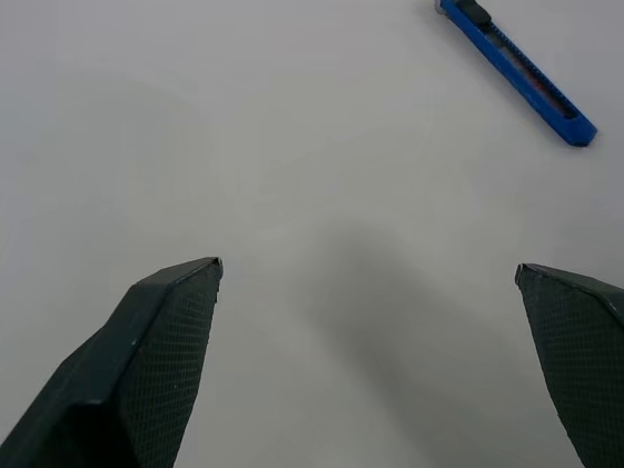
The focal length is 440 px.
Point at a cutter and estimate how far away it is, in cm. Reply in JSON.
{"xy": [515, 63], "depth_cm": 18.2}
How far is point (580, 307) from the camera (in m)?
0.076
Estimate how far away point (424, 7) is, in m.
0.214
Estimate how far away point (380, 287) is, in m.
0.138
